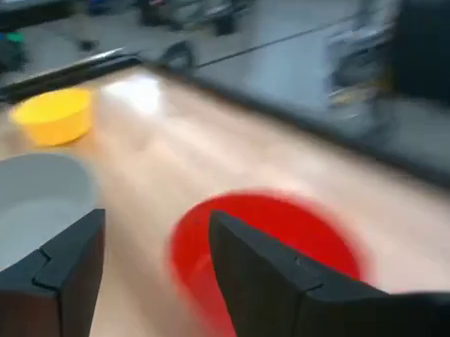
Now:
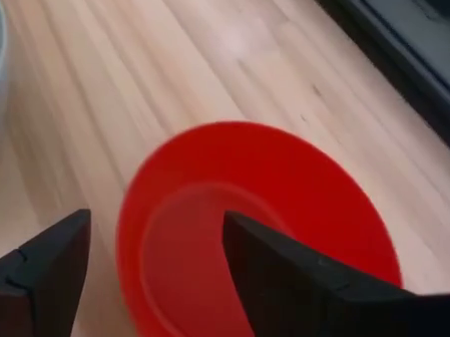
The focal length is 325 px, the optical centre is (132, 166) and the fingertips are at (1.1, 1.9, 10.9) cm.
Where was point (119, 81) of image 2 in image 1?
[159, 200]
